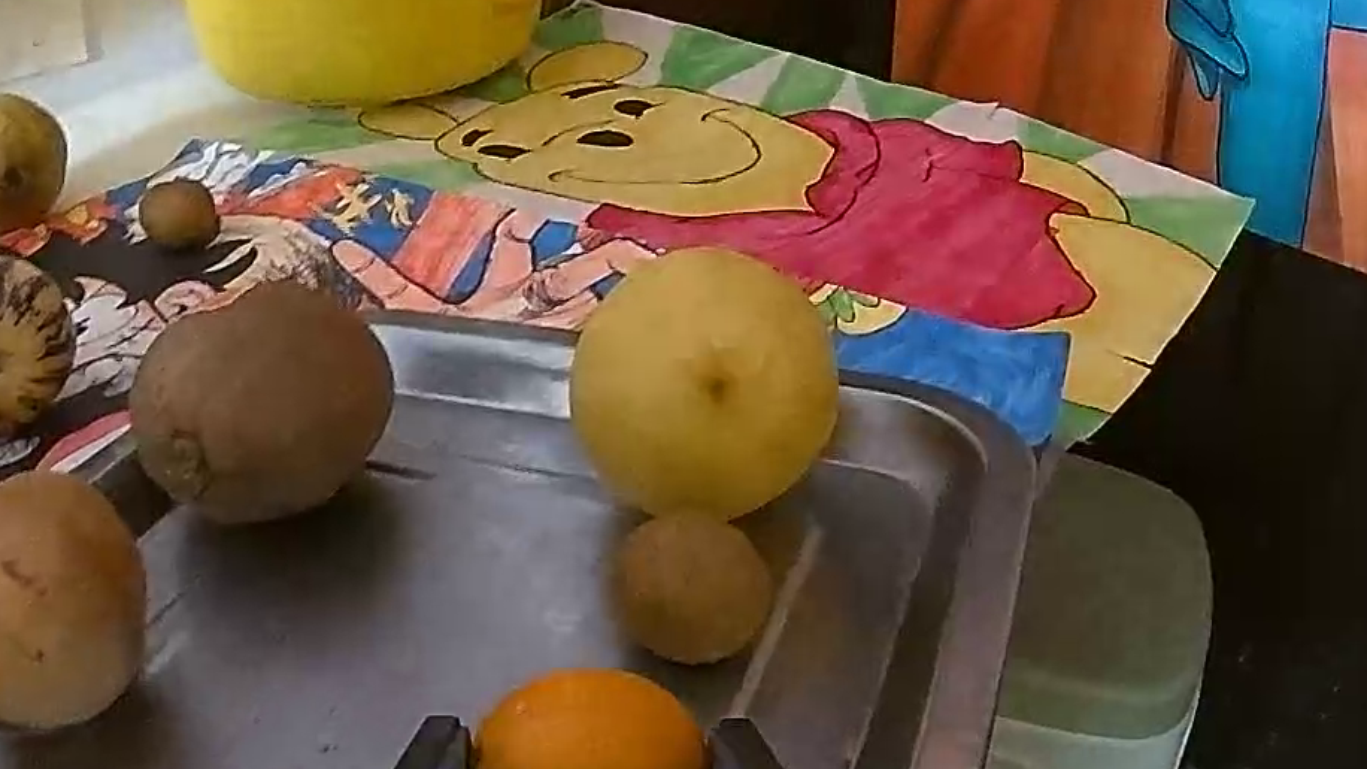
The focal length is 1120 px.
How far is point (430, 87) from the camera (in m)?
0.47
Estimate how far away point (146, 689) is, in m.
0.20
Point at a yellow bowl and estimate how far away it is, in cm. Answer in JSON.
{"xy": [355, 5], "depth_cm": 42.9}
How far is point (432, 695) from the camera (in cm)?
19.7
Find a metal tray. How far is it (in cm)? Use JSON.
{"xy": [297, 651], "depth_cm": 20.7}
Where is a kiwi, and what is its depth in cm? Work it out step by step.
Position in the image: (696, 592)
Opposite edges: (614, 588), (773, 588)
Apparent span = 773 - 614 = 159 px
Actual span ≈ 2.8 cm
Depth = focal length × actual span / apparent span = 1120 × 2.8 / 159 = 19.7 cm
